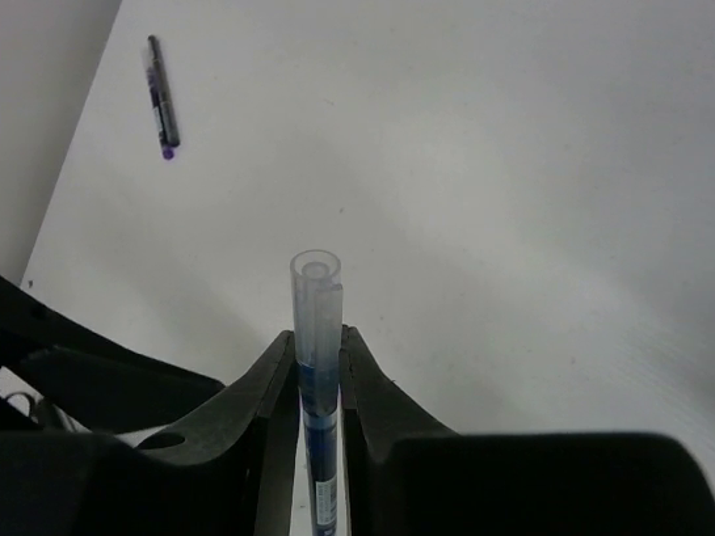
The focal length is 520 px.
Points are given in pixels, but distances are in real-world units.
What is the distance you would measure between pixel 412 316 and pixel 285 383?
8.28 inches

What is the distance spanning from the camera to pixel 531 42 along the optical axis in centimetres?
28.2

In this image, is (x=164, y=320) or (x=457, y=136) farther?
(x=164, y=320)

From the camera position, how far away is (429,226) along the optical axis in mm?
308

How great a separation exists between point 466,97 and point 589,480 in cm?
29.7

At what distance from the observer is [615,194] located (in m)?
0.248

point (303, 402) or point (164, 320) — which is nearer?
point (303, 402)

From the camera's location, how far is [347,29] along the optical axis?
36.8 centimetres

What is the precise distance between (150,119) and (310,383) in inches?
18.79

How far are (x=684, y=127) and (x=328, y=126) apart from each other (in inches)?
8.52

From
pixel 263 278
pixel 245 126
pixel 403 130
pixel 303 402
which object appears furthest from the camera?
pixel 245 126

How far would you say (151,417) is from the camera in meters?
0.208

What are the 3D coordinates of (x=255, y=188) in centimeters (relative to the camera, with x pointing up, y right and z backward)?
(6.3, -8.1, -40.9)

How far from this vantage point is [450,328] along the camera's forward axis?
0.959ft

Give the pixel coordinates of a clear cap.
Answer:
(318,299)

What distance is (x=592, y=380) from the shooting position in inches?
9.64

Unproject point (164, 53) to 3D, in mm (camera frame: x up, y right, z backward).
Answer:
(219, -197, -521)

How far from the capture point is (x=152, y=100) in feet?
1.698
